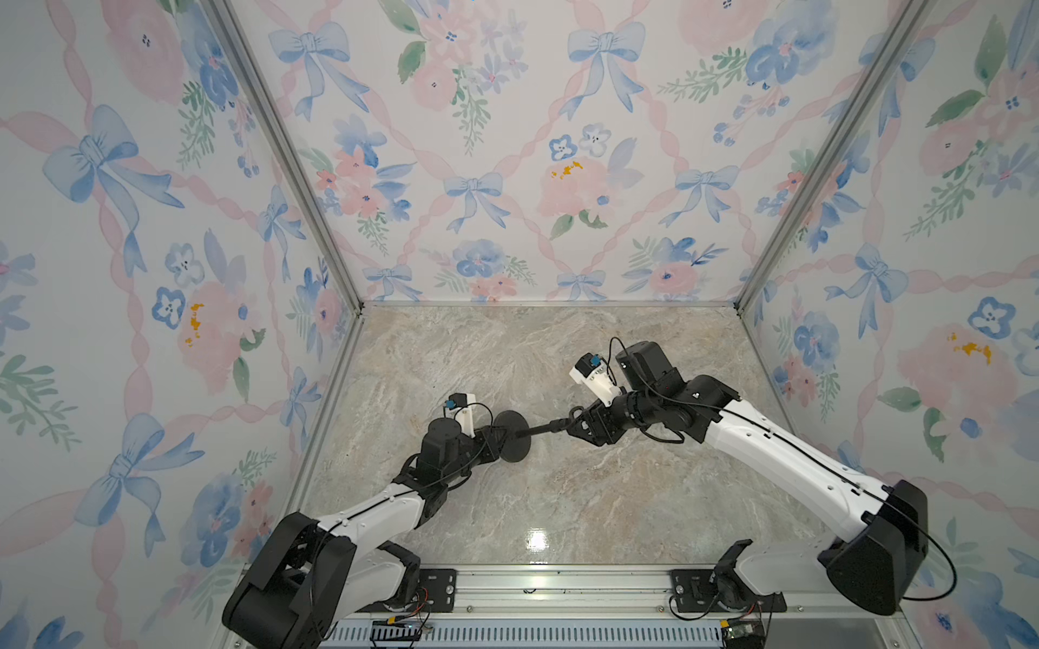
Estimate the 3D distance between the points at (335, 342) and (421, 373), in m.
0.295
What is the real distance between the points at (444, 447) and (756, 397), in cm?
81.2
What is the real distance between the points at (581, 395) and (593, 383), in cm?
34.7
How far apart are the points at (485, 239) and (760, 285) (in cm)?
80.8
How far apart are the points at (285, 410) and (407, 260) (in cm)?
49.8
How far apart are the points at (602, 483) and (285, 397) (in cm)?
74.2
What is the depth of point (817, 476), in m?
0.451
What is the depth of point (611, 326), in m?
1.181
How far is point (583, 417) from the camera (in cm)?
67.8
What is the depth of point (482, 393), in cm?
103.3
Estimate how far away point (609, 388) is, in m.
0.686
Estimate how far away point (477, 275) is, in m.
1.188
